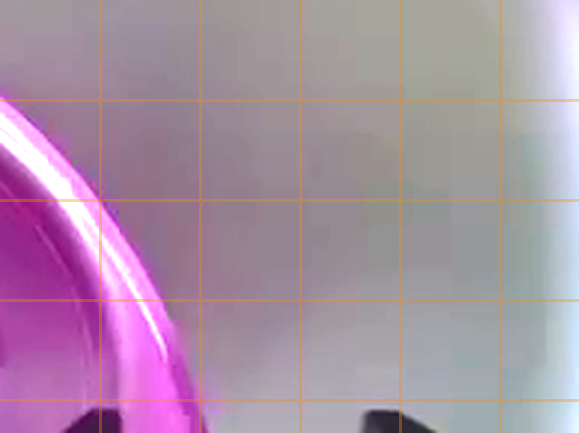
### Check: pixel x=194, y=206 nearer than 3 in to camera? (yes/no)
no

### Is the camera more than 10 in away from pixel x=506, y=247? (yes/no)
no

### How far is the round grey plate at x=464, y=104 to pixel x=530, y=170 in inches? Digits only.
0.5

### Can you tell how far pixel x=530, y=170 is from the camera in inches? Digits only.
5.7

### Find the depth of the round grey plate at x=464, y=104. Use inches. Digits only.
5.6

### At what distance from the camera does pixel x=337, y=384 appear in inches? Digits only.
5.9

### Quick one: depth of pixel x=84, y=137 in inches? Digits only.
5.5

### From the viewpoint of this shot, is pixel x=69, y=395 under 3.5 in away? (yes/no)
no

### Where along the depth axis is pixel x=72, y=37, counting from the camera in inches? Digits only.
5.4

